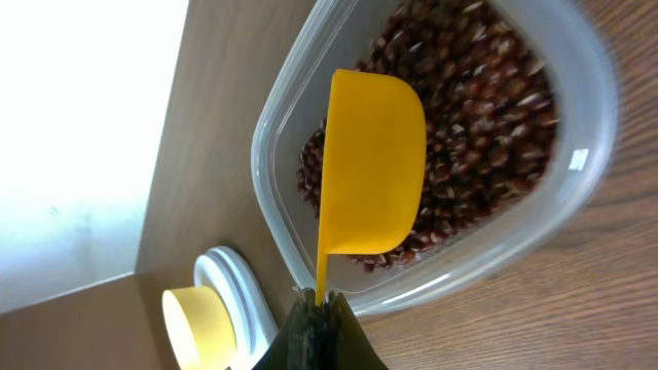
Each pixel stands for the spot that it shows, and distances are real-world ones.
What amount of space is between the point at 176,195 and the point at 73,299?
28.64 inches

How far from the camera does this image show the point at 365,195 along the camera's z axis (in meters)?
0.102

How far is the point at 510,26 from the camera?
0.111 m

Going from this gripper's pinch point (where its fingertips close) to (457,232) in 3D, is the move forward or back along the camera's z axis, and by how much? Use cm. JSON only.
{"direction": "forward", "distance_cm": 5.6}

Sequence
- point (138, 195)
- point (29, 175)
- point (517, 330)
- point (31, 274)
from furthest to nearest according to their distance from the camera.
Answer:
point (31, 274) → point (138, 195) → point (29, 175) → point (517, 330)

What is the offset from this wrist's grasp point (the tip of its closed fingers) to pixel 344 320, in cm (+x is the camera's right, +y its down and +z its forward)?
(0.4, -0.5, -2.2)

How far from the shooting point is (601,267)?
0.459 ft

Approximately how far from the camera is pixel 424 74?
0.459 ft

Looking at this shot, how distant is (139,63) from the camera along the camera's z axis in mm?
454

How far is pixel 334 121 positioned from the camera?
10.4 cm

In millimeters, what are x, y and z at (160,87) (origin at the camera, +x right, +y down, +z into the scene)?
(-252, -148, 507)

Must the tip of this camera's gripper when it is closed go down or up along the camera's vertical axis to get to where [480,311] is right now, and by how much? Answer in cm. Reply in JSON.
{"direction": "down", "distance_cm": 3.6}

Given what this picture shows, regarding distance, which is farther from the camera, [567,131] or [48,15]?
[48,15]

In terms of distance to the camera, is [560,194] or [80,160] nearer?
[560,194]

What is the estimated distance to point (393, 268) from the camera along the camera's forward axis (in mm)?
173

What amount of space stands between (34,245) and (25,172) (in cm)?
28.4

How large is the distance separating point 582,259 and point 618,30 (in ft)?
0.305

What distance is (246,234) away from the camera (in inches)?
15.70

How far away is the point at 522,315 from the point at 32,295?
119.6cm

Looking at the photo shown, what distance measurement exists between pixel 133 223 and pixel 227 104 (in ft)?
2.006

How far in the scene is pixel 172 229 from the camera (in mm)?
653

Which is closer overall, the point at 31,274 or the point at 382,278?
the point at 382,278

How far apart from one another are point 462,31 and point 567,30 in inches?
2.01

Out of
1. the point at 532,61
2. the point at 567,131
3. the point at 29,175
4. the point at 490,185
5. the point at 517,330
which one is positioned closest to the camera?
the point at 567,131

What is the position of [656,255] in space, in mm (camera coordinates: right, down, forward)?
(126, 27, 127)

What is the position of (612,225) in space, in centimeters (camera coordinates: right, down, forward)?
(11.7, 1.7, 13.5)

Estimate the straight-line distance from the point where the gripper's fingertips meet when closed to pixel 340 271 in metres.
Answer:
0.099
